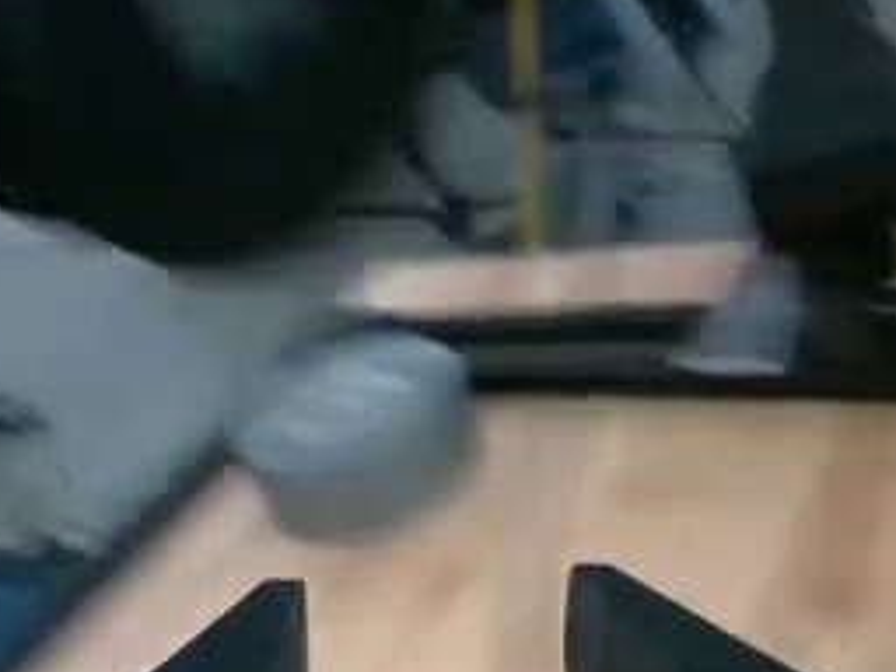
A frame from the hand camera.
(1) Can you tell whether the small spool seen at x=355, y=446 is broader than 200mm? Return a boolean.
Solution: false
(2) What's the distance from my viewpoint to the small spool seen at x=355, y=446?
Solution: The depth is 64.2cm.
